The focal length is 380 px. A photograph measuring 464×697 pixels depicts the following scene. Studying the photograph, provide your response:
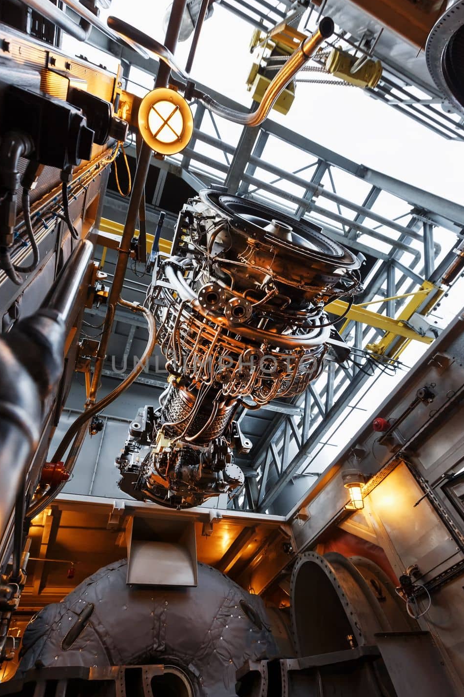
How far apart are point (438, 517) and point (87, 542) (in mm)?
4424

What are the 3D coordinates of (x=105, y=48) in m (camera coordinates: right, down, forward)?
(-1.71, -4.01, 5.25)

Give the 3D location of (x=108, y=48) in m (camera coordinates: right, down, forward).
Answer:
(-1.68, -4.07, 5.33)

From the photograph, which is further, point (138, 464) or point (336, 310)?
point (336, 310)

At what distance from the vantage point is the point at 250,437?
32.2 ft

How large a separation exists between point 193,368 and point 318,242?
149 cm

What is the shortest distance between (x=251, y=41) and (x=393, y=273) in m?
4.72

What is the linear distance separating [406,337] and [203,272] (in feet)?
16.5

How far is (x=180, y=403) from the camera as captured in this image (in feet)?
12.2

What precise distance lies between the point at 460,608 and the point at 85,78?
4171 mm

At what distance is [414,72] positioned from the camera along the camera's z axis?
476cm

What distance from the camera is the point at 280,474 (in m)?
8.48

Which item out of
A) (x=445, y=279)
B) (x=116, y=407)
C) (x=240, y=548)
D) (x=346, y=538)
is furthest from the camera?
(x=116, y=407)

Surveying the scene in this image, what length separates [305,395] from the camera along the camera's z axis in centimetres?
849

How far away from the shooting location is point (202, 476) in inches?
154

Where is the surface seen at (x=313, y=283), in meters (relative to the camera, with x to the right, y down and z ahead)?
(0.56, -0.44, 2.67)

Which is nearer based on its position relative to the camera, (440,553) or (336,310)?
(440,553)

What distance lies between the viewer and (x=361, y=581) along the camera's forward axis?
3.35 m

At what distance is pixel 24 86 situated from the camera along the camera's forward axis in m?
1.10

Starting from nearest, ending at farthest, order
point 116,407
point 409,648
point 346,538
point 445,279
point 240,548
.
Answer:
1. point 409,648
2. point 445,279
3. point 346,538
4. point 240,548
5. point 116,407

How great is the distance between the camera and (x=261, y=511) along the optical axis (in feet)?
27.6

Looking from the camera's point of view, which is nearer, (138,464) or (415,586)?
(415,586)

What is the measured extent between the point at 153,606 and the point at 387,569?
2.27 meters
